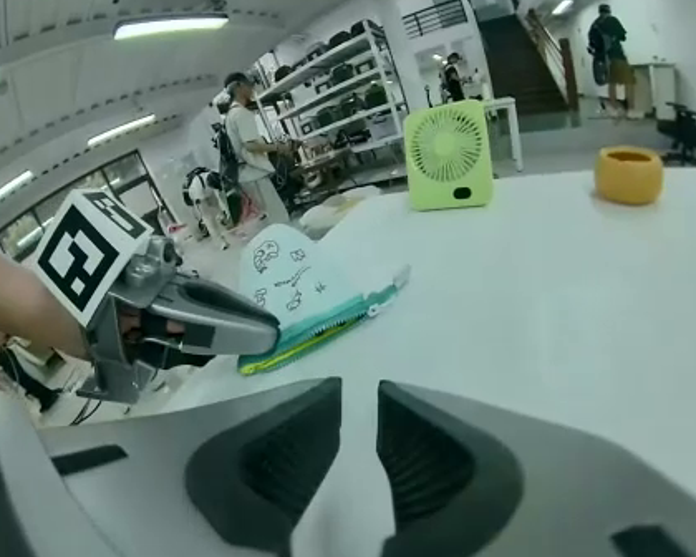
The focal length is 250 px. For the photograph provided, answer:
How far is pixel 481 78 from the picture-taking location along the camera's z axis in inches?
81.91

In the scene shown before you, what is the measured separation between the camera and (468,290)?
0.216m

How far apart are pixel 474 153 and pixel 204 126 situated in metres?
7.065

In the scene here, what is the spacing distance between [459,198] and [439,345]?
255mm

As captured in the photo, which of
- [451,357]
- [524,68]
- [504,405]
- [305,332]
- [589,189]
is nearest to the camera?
[504,405]

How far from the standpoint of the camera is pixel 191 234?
5002 millimetres

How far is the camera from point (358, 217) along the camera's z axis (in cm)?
46.3

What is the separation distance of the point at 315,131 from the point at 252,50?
2.114 metres

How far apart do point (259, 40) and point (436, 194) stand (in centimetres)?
463.9

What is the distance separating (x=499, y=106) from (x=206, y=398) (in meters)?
2.885

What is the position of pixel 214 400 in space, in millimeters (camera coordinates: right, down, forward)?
(-130, 119, 219)

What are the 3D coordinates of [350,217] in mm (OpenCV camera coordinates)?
(4, -118, 479)

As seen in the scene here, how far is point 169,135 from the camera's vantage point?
462.8cm

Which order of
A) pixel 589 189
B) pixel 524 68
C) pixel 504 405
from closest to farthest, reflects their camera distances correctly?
pixel 504 405 < pixel 589 189 < pixel 524 68

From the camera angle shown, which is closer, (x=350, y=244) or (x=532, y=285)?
(x=532, y=285)

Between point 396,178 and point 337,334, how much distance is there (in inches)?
127.93

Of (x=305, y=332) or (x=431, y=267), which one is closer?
(x=305, y=332)

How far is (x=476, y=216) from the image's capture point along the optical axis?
315 millimetres

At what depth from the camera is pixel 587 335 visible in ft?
0.431

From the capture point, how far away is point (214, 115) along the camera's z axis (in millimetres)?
5200

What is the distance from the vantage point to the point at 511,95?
3.375 metres

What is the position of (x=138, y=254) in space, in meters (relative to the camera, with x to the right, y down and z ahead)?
(-0.164, -0.017, 0.165)

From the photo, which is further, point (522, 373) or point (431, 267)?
point (431, 267)
